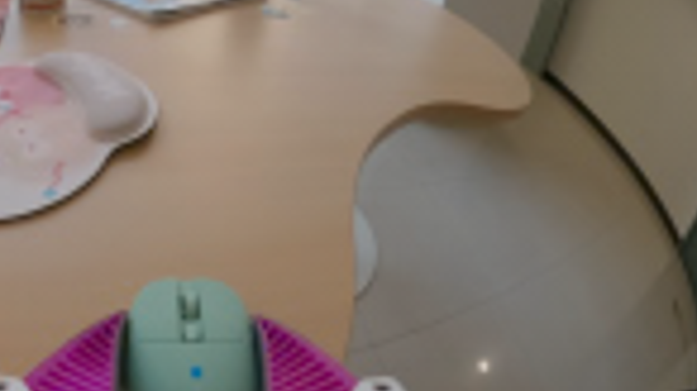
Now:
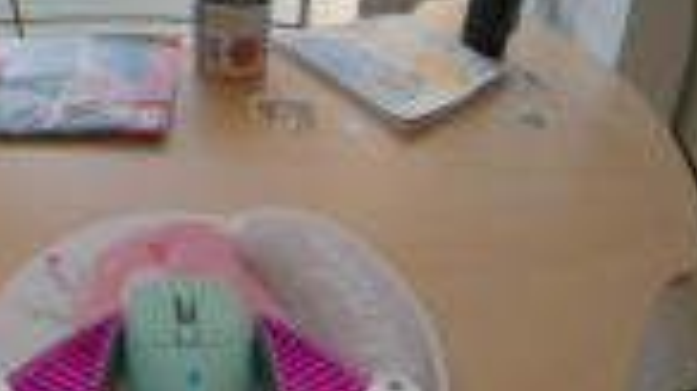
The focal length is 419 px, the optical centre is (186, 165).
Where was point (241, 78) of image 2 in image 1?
[46, 5]
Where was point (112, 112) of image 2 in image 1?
out of view
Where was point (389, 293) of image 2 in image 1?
[118, 74]
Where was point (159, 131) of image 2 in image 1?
out of view
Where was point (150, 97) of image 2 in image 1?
out of view
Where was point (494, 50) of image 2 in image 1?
out of view
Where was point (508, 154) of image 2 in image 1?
[242, 30]
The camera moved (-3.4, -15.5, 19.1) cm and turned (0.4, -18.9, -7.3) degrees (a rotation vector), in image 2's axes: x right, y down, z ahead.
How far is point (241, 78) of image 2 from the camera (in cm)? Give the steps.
Match in image 1: (46, 5)
Lens distortion: too large to triangulate
Depth by eye ≈ 38.4 cm
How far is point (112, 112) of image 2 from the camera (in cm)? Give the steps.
Match in image 1: out of view, so can't triangulate
Depth by eye ≈ 35.8 cm
